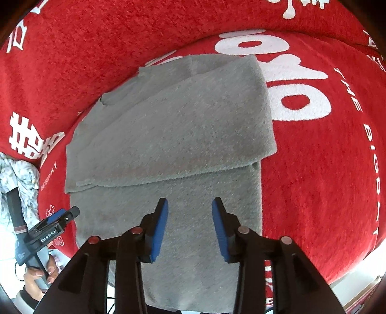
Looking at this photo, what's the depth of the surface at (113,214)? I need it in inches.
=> That's 8.4 inches.
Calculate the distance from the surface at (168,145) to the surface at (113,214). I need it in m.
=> My estimate is 0.149 meters.
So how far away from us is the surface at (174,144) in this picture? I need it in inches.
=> The camera is 7.5 inches from the surface at (174,144).
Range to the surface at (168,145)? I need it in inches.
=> About 7.7 inches from the camera.
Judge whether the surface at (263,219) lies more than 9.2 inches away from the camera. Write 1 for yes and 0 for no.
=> 0
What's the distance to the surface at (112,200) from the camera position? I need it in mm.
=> Depth: 219 millimeters.
